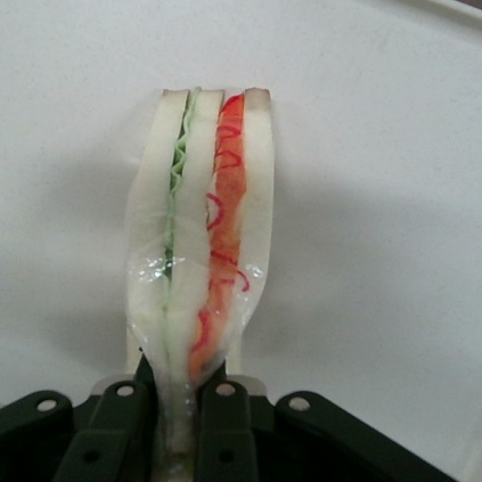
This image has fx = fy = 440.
Q: Turning the camera which way, right or left, would succeed in moving the tray at pixel [17, 57] toward the centre of the frame?
A: left
Q: If an object at the centre and the tray at pixel [17, 57] were listed from left to right, would the tray at pixel [17, 57] be listed after or before the centre object?
A: before
